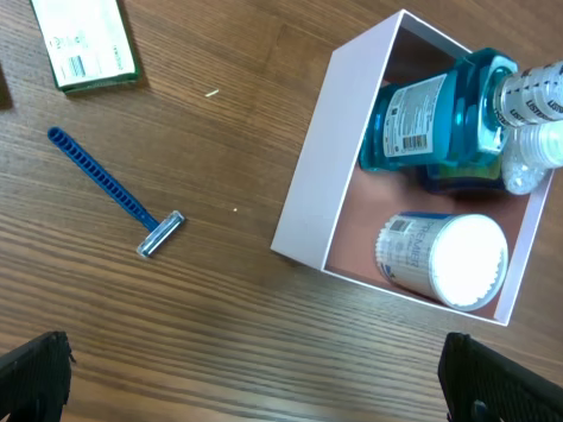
Right now, the blue razor at column 159, row 230 is 219 mm from the gripper tips.
